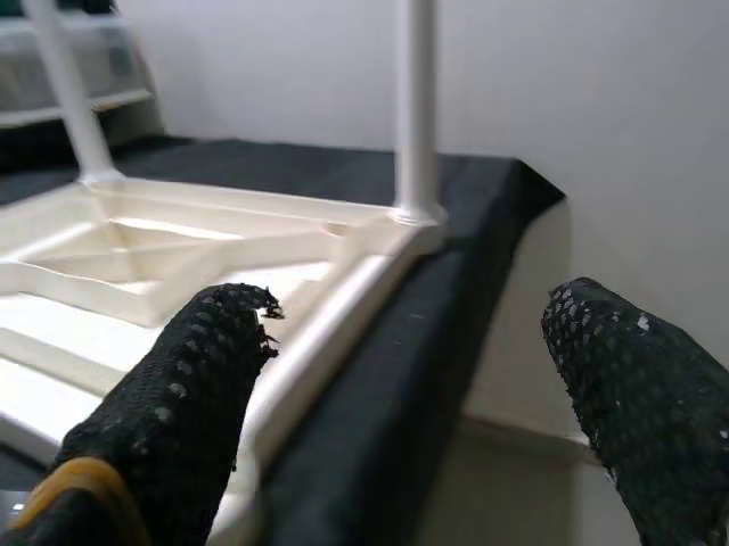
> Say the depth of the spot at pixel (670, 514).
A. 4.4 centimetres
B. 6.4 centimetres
B. 6.4 centimetres
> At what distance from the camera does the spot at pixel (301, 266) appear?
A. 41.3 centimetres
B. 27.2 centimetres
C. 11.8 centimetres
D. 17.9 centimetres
A. 41.3 centimetres
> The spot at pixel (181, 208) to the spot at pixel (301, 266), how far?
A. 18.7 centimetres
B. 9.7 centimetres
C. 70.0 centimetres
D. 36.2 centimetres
A. 18.7 centimetres
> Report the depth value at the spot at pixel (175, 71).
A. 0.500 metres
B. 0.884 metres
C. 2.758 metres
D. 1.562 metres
B. 0.884 metres
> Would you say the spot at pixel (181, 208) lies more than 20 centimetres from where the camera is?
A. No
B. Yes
B. Yes
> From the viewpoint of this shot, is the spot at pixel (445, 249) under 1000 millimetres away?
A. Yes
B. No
A. Yes
